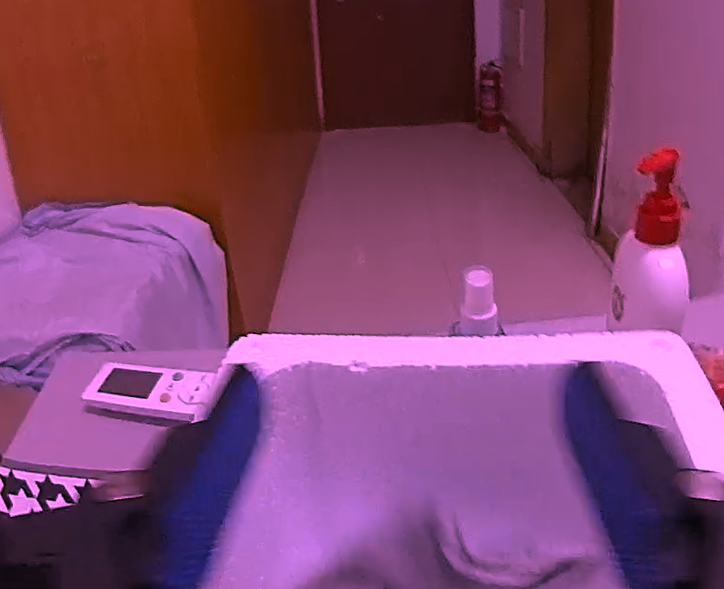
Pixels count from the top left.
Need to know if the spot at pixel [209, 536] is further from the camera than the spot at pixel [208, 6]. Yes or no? no
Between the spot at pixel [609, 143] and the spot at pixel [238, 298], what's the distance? Looks like 145 centimeters.
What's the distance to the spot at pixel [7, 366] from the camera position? That's 97 centimeters.
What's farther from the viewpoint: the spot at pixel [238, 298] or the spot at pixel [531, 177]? That's the spot at pixel [531, 177].
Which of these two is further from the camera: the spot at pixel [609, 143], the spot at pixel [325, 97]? My answer is the spot at pixel [325, 97].
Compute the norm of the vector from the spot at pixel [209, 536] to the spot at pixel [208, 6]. My estimate is 139 centimeters.
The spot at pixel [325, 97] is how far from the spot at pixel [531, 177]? Around 159 centimeters, point to point.
